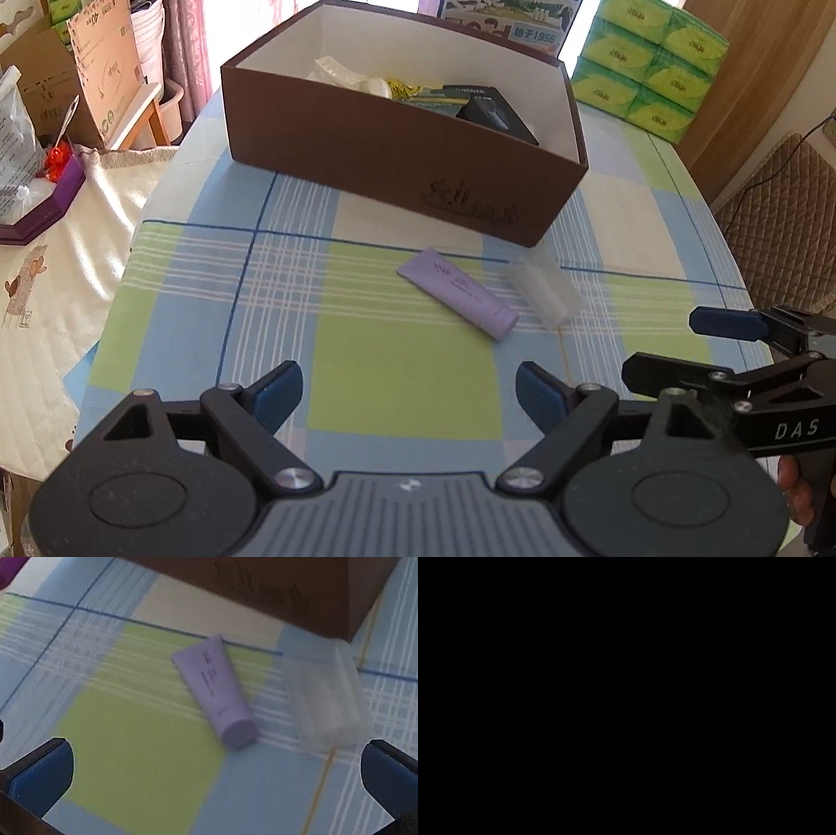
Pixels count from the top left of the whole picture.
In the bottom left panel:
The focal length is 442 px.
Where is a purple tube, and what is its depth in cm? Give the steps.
Pixel: (216, 692)
Edges: (197, 705), (242, 686)
Apparent size = sqrt((242 - 197)^2 + (705 - 686)^2) = 49 px
Real size: about 3.5 cm
Distance from the camera = focal length * real size / apparent size = 442 * 3.5 / 49 = 31.6 cm
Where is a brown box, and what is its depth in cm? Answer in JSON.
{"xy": [248, 560], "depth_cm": 33.1}
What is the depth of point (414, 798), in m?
0.096
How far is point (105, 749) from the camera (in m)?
0.326
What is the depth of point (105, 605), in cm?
43.6
